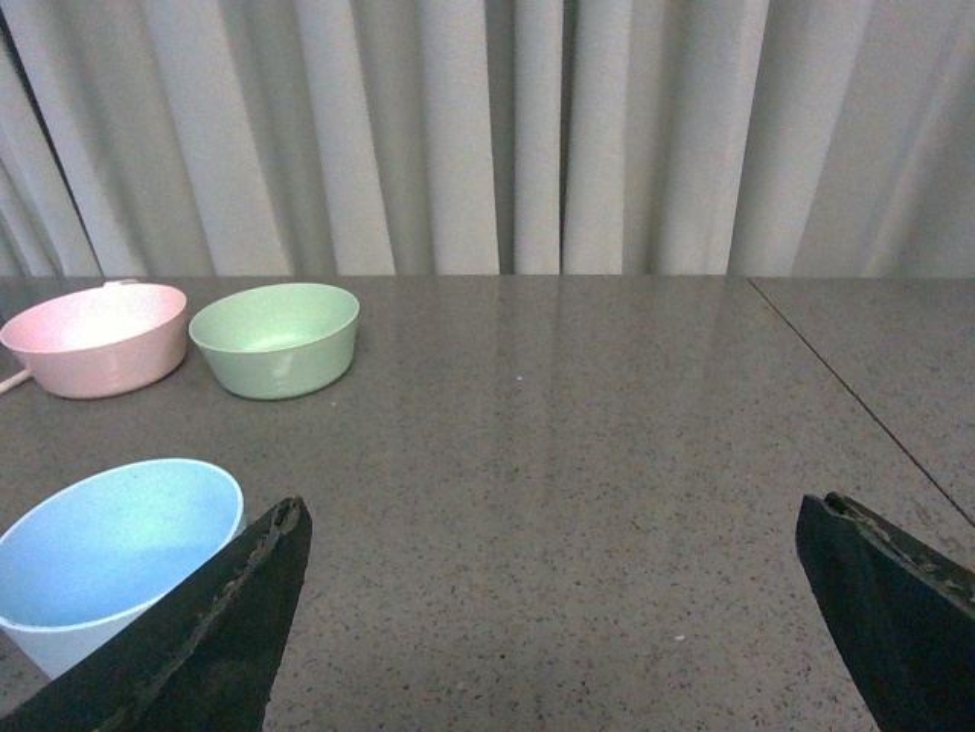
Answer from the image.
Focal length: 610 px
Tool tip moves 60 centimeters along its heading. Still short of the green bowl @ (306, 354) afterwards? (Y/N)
N
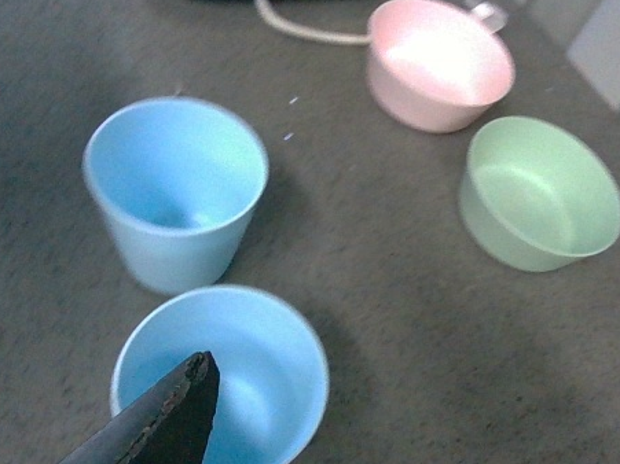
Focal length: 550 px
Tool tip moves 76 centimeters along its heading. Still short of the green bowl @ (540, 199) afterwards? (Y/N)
N
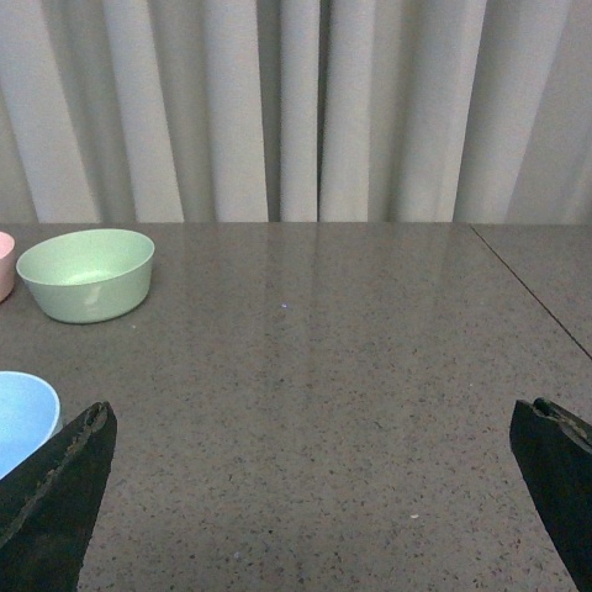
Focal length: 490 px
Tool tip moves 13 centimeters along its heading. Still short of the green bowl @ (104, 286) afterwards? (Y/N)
Y
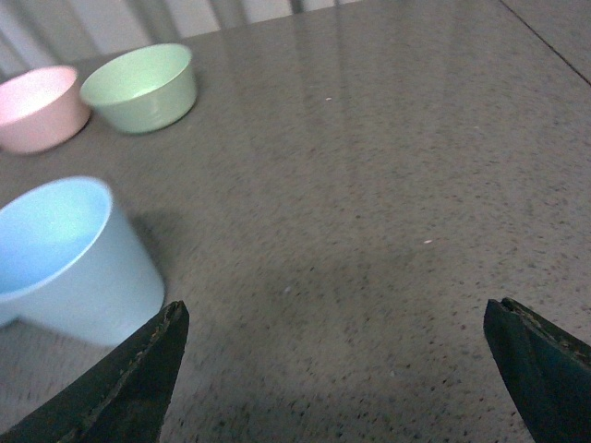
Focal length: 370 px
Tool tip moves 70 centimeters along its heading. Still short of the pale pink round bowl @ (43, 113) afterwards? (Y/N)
N
